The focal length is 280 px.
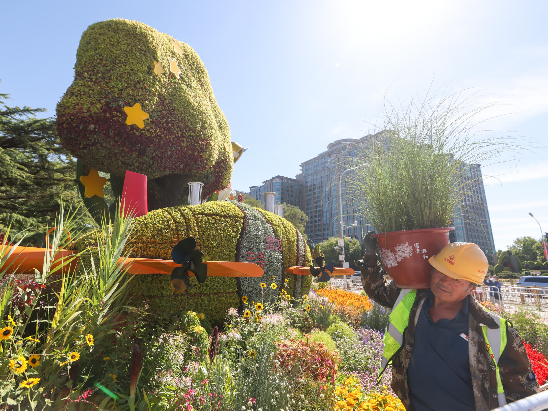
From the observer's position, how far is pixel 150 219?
12.0 ft

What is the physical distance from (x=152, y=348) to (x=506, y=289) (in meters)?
16.8

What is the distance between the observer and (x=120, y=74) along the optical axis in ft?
15.9

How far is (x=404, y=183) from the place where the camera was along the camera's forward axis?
200 cm

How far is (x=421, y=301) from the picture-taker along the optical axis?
1.87 meters

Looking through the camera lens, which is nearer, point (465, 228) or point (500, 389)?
point (500, 389)

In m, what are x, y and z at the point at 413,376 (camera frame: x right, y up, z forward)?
(0.87, -1.06, 1.78)

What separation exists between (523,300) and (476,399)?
40.5 ft

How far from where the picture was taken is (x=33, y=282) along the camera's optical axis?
2.43m

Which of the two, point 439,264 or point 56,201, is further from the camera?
point 56,201

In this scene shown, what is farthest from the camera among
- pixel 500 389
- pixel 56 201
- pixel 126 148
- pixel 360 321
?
pixel 56 201

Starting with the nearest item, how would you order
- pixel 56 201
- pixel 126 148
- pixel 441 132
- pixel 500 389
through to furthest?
pixel 500 389
pixel 441 132
pixel 126 148
pixel 56 201

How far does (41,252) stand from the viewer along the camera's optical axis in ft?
7.49

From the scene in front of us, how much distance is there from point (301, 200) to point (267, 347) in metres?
53.8

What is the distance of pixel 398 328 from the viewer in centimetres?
183

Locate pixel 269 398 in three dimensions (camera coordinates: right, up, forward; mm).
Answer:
(-34, -1473, 2166)

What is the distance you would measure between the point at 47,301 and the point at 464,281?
3.26m

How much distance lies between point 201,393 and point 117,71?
5082mm

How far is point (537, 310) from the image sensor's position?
7.92 meters

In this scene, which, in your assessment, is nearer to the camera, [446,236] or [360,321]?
[446,236]

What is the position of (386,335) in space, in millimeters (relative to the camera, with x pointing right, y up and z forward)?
(750, -864, 1909)

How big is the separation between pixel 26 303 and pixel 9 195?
9.71m

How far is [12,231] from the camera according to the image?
7602mm
